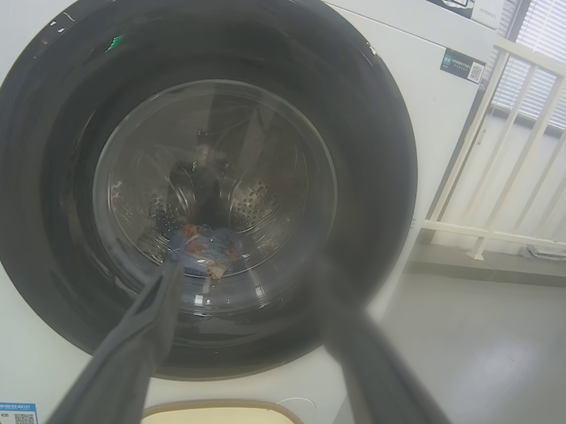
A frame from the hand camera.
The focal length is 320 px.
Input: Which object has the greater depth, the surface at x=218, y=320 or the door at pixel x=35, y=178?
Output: The surface at x=218, y=320.
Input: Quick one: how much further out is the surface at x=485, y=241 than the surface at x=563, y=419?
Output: 847 mm.
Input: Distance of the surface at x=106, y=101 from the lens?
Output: 289 mm.
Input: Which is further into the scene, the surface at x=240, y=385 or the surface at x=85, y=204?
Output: The surface at x=240, y=385.
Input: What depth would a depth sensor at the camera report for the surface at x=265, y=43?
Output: 293 mm.
